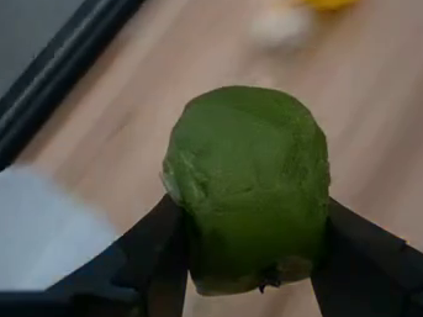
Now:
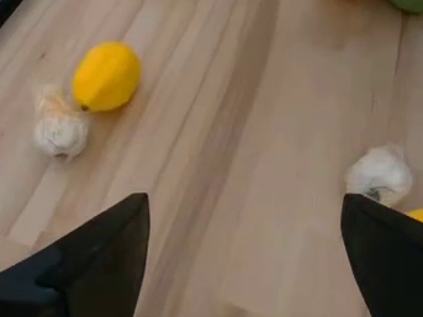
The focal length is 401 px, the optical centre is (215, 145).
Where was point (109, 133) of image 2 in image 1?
[329, 32]
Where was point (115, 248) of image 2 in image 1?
on the gripper
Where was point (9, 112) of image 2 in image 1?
out of view
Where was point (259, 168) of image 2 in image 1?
out of view
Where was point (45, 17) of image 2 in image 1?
out of view
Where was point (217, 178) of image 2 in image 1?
out of view
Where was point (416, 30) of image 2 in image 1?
out of view
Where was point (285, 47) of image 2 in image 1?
out of view
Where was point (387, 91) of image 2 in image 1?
out of view
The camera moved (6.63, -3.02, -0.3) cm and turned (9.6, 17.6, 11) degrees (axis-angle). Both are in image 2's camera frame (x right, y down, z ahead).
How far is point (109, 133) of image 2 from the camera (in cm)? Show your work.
In image 1: (329, 32)
Lens distortion: small
Corrected for the turn = (329, 32) rotated by (-9.6, -17.6, -11) degrees = (186, 97)
Disparity in x = 186 - 109 = 77 px
Pixels from centre = 186 - 215 = -29 px
Depth = (focal length × move right - pixels from centre × move ahead) / disparity = (401 × 6.63 - (-29) × (-0.3)) / 77 = (2658.63 - 8.7) / 77 = 2649.93 / 77 = 34.4 cm
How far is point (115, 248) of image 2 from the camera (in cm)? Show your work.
In image 1: it moves with the camera, so can't triangulate
Depth by eye ≈ 7.9 cm
